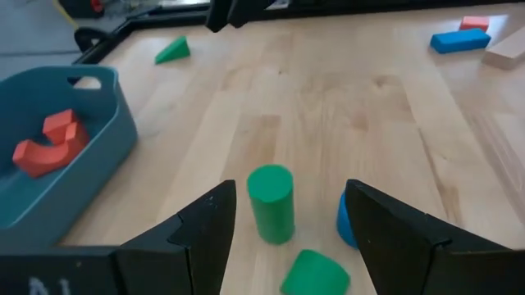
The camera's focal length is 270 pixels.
Would a small pan to the right move the teal bin located at 44,201 closer to the edge of the picture?
a. no b. yes
-> b
Looking through the wrist camera, on which side of the gripper would you not find the red block located at 472,21: right or left?
a. right b. left
-> b
If someone wrongly assumed the green cylinder located at 271,180 and the red block located at 472,21 were equally far from the camera, would they underestimate or overestimate how big the green cylinder located at 271,180 is compared with the red block located at 472,21?
a. underestimate b. overestimate
-> b
In a depth image where larger numbers mean farther from the camera, which would have the smaller value, the red block located at 472,21 or the green cylinder located at 271,180?
a. the green cylinder b. the red block
-> a
If I poke the left side of the green cylinder located at 271,180, as seen in the image, does it move closer to the red block located at 472,21?
a. no b. yes
-> b
